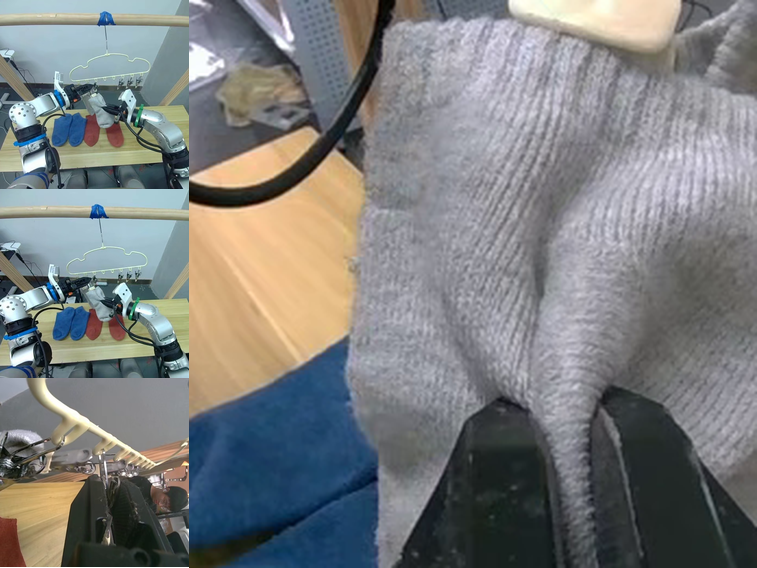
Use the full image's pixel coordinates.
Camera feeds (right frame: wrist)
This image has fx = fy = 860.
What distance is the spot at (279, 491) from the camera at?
about 33.9 cm
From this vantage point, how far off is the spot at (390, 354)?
about 11.0 cm
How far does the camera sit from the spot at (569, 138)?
about 10.0 cm
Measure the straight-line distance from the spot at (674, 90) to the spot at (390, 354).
about 4.9 cm
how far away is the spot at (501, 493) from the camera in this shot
about 7.3 cm
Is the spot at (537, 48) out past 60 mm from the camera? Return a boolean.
true
